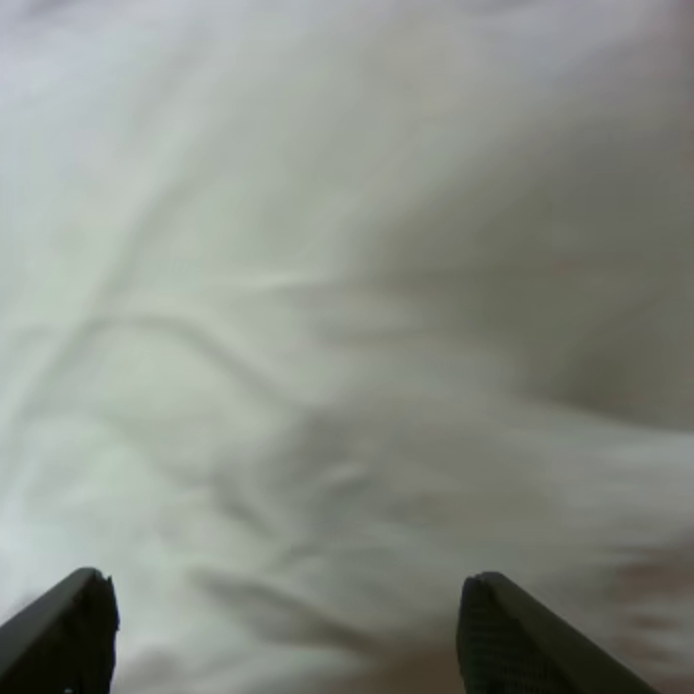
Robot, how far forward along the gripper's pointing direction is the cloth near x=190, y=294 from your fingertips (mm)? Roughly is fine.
96
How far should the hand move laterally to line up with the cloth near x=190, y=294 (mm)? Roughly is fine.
left by 26
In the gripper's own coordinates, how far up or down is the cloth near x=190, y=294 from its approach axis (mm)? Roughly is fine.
up by 15
